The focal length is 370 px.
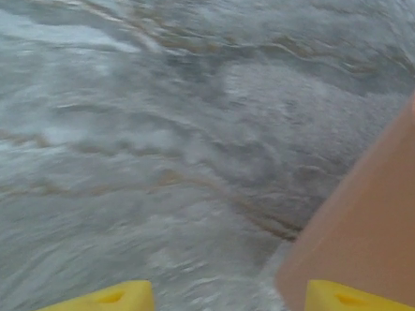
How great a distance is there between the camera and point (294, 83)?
208 mm

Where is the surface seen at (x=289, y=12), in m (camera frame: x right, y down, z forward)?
(0.053, -0.091, 0.234)

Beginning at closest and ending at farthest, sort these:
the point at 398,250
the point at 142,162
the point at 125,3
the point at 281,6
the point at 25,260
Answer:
the point at 398,250
the point at 25,260
the point at 142,162
the point at 125,3
the point at 281,6

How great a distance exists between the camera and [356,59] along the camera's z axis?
241mm

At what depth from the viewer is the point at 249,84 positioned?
195mm

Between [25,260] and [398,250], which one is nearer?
[398,250]

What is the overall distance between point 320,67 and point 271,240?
118mm

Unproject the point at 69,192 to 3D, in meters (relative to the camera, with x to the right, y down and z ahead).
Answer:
(-0.051, 0.014, 0.138)

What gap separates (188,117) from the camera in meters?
0.172

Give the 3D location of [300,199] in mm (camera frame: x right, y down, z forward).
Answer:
(46, 22, 177)

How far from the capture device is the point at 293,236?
16.7cm

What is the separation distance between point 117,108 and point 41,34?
4.5 cm

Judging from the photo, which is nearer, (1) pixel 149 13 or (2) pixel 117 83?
(2) pixel 117 83

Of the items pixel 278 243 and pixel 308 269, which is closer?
pixel 308 269

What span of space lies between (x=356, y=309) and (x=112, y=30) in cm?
15.6

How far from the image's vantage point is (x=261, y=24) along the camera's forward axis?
219 millimetres

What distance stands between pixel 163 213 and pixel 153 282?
0.027m

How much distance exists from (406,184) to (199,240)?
0.088 m

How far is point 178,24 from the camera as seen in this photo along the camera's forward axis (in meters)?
0.193

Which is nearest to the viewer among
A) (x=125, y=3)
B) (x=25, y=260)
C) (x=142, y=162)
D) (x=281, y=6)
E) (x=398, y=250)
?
(x=398, y=250)

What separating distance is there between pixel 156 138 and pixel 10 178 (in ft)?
0.190

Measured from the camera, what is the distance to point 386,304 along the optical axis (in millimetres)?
72

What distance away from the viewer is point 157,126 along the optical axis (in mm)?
164
